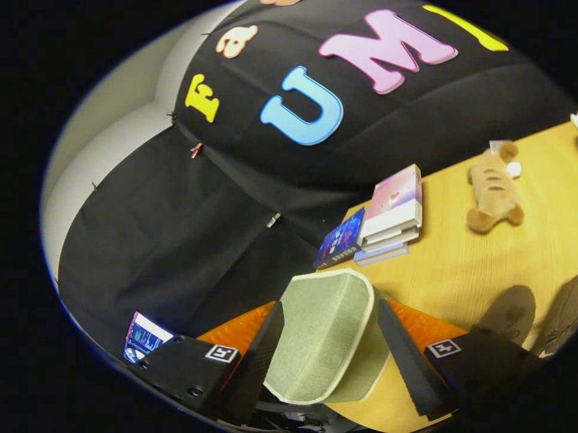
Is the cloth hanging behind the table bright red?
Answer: No, it's black.
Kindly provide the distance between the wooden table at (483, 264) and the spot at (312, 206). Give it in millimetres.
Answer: 920 mm
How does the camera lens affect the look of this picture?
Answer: It looks like a wide fisheye view, with curved dark edges around the scene.
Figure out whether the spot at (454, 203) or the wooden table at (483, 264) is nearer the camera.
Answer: the wooden table at (483, 264)
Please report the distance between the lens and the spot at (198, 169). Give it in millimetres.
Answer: 1230 mm
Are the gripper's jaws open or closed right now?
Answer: The jaws are open, with a gap between the two fingers.
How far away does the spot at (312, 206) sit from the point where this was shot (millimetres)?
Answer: 1090 mm
